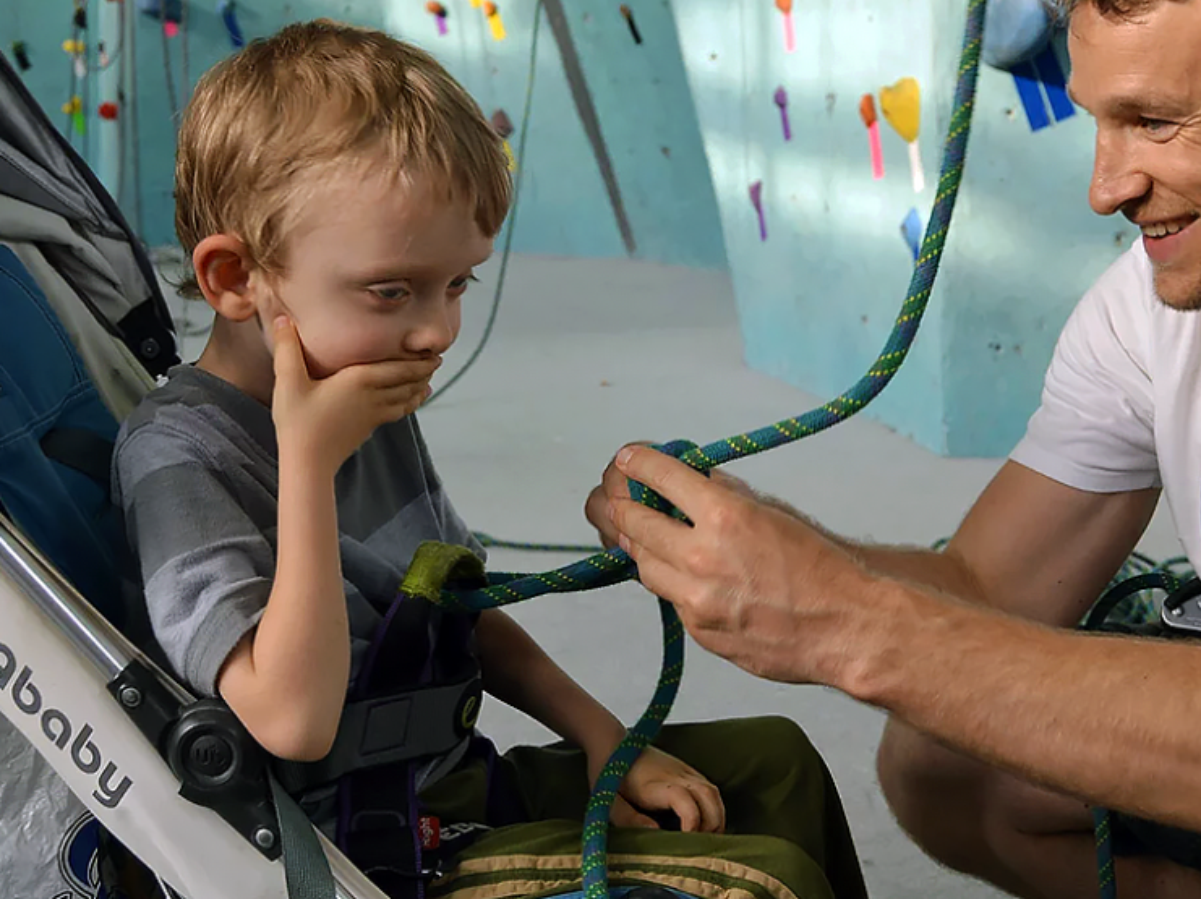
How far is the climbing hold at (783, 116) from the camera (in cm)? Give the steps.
Edges: (779, 86), (785, 141)
Actual size ≈ 13.5 cm
Apparent size = √((785 − 779)² + (141 − 86)²) = 55 px
Focal length ≈ 1520 px
Depth = focal length × actual size / apparent size = 1520 × 13.5 / 55 = 373.1 cm
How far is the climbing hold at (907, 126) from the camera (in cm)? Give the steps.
Edges: (907, 76), (914, 191)
Actual size ≈ 23.5 cm
Apparent size = √((914 − 907)² + (191 − 76)²) = 115 px
Depth = focal length × actual size / apparent size = 1520 × 23.5 / 115 = 310.6 cm
